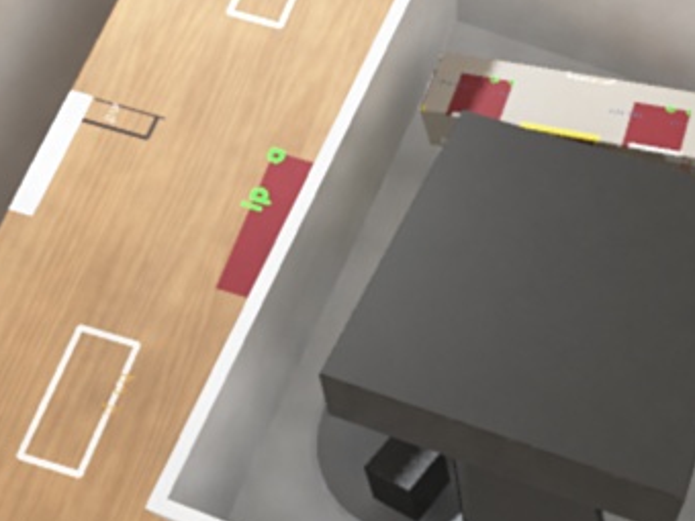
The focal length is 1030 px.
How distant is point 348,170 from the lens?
57.2cm

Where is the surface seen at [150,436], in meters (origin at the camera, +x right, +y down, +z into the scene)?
(-0.112, 0.102, 0.611)

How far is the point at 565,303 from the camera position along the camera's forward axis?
1.545 feet

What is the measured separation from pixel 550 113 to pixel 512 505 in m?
0.217

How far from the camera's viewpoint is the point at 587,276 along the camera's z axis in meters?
0.478

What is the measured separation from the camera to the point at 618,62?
66.1 cm

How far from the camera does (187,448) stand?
1.585 feet

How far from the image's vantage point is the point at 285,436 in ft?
1.969

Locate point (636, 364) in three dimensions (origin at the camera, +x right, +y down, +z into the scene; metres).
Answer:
(0.129, 0.047, 0.448)

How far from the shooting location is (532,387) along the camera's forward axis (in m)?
0.447

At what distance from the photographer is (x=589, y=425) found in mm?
433

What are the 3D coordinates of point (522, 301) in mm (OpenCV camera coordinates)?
(82, 19, 474)

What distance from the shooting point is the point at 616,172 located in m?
0.515
